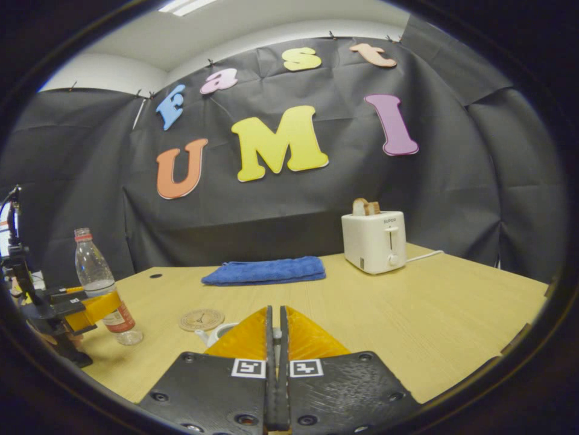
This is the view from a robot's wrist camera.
the spot at pixel (x=372, y=342) distance from the folded blue cloth located at (x=265, y=270) (cm): 38.2
more distant: the folded blue cloth located at (x=265, y=270) or the white toaster located at (x=376, y=240): folded blue cloth
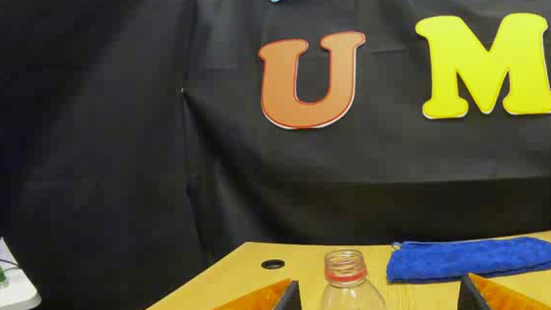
the spot at pixel (x=151, y=160) distance from the folded blue towel located at (x=472, y=259) (cm): 81.7
more distant: the folded blue towel located at (x=472, y=259) or the spot at pixel (x=492, y=104): spot at pixel (x=492, y=104)
